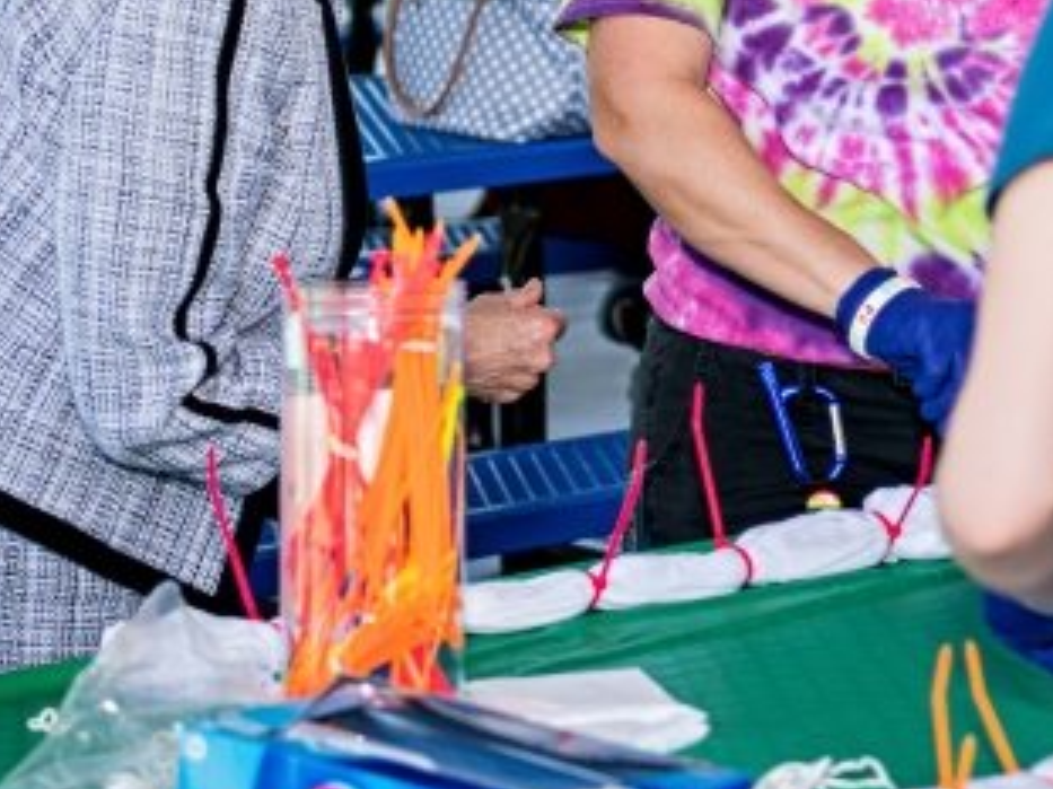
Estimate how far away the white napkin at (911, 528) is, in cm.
258.3
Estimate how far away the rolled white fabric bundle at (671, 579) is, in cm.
245.9
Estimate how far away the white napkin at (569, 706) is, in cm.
212.3
